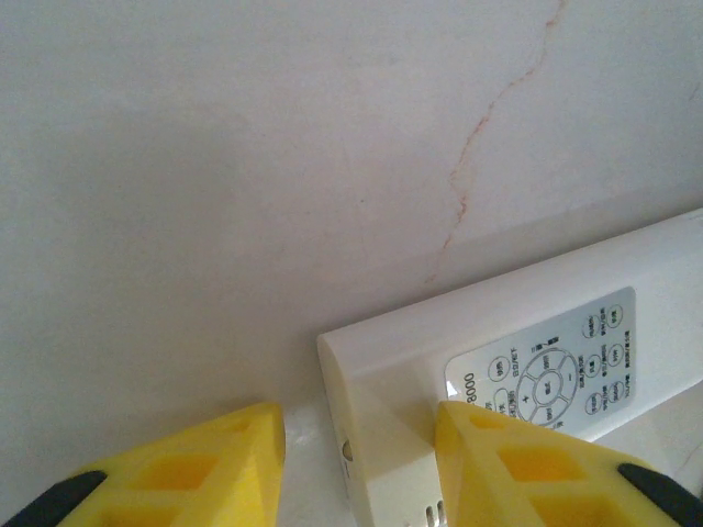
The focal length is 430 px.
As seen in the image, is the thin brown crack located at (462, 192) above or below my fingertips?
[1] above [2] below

1

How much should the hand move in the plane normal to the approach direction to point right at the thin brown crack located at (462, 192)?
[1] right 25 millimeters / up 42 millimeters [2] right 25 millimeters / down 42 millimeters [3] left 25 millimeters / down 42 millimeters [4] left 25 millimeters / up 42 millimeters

1

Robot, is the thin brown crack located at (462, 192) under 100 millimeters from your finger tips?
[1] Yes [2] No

1

